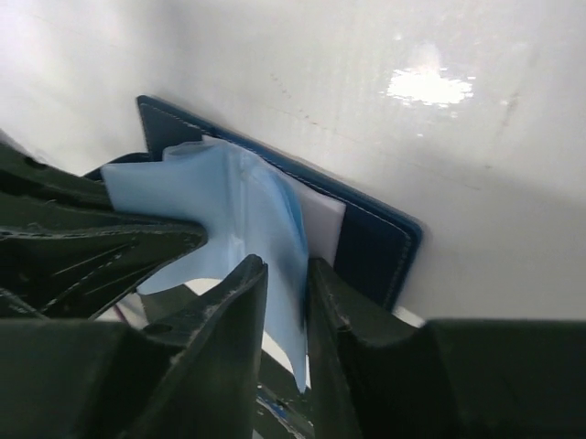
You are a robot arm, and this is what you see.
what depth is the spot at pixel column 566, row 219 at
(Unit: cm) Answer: 9.1 centimetres
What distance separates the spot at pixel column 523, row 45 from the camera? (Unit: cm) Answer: 8.1 centimetres
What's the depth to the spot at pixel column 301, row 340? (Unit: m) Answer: 0.152 metres
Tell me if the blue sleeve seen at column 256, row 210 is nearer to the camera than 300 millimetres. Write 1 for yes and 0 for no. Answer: 1
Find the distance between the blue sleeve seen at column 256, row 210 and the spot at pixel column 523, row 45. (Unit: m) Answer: 0.108 metres
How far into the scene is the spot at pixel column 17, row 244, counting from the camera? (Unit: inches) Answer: 5.6 inches
